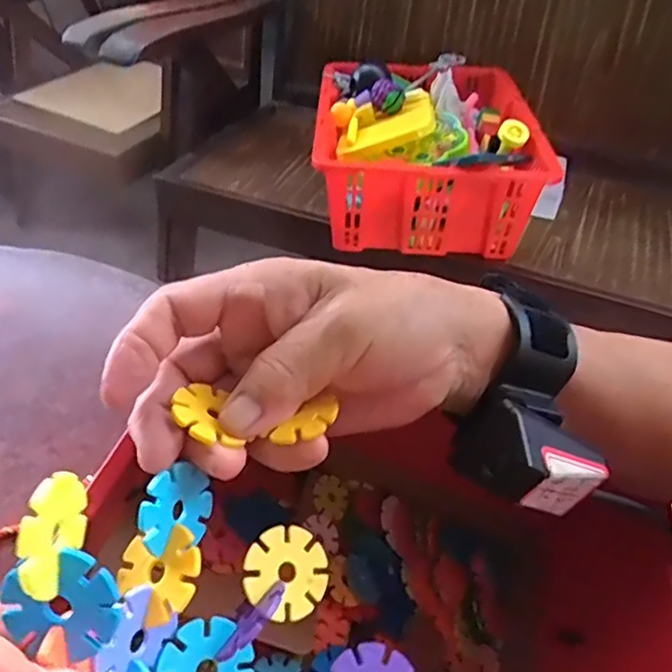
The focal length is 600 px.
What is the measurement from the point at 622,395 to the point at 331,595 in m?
0.216

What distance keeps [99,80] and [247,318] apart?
1.372 meters

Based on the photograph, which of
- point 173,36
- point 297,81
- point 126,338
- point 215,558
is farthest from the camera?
point 297,81

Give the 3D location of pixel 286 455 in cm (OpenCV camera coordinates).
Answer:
(-1.7, 4.2, 21.2)

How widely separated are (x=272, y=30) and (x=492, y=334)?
1230 mm

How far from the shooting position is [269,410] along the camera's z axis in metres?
0.208

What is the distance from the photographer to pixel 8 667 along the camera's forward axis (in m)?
0.134

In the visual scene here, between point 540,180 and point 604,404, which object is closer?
point 604,404

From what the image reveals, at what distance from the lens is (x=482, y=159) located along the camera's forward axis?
794 mm

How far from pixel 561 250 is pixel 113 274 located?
25.63 inches

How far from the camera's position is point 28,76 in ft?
4.486

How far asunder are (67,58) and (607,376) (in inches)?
58.01

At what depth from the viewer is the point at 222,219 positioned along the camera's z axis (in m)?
1.081

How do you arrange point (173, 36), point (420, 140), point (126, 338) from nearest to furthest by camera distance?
point (126, 338) < point (420, 140) < point (173, 36)

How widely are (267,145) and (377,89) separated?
0.336 metres

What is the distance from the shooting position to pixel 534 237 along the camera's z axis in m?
1.020

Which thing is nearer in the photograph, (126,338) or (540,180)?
(126,338)

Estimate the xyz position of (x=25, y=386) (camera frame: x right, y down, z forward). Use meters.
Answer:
(-0.269, 0.044, 0.521)

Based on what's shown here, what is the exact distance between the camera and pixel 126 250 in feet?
4.459

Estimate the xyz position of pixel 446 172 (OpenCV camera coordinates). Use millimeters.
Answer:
(148, -220, 809)

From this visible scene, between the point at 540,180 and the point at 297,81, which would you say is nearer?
the point at 540,180

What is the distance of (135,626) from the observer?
0.187 metres

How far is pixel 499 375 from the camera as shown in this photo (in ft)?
0.822
